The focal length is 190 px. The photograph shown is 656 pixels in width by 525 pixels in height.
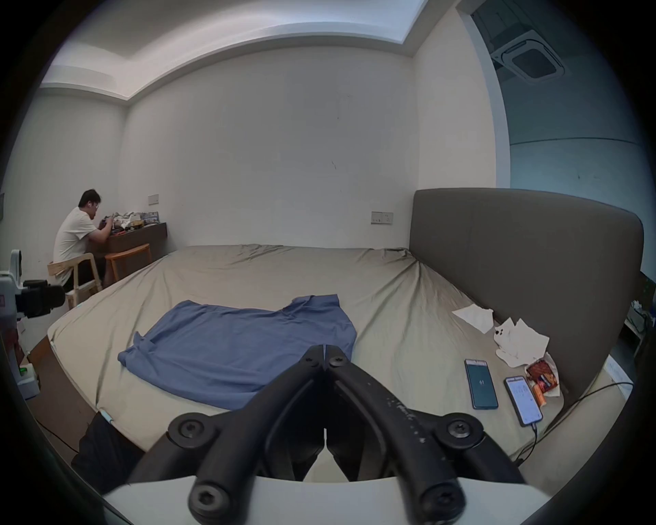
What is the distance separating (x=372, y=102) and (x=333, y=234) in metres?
1.15

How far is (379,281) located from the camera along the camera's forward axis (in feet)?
3.04

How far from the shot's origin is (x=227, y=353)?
0.44 meters

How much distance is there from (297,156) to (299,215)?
464mm

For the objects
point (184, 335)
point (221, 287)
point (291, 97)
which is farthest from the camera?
point (291, 97)

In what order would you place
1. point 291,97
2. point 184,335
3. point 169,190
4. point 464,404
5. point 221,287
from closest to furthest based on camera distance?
point 464,404, point 184,335, point 221,287, point 291,97, point 169,190

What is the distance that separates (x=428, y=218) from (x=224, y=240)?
63.09 inches

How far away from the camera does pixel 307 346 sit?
1.632 feet

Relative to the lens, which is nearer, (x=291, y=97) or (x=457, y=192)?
(x=457, y=192)

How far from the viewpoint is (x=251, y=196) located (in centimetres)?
140.7

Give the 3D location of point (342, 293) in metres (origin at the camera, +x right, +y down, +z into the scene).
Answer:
(0.058, 0.126, 0.808)

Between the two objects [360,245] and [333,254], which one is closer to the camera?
[333,254]

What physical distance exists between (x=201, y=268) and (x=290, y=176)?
91.0cm

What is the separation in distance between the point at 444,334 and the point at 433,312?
13.6cm

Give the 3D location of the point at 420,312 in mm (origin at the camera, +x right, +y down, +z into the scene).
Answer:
(339, 184, 651)

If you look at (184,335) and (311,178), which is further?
(311,178)

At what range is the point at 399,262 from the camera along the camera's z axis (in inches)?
47.81

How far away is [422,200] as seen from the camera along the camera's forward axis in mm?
1217

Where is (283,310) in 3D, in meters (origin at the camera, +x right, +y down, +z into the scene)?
(-0.152, 0.161, 0.638)

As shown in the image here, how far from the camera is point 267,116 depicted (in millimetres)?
1204

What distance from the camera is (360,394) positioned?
2.42 inches

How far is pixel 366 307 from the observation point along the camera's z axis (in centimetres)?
69.6

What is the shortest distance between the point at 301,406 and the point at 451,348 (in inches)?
22.77
